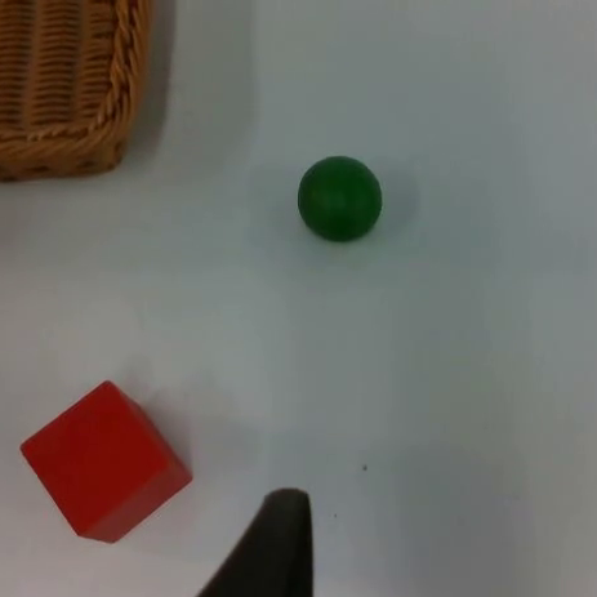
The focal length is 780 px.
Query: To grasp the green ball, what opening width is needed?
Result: Around 42 mm across.
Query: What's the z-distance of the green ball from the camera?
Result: Around 395 mm.
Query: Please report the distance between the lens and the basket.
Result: It's about 442 mm away.
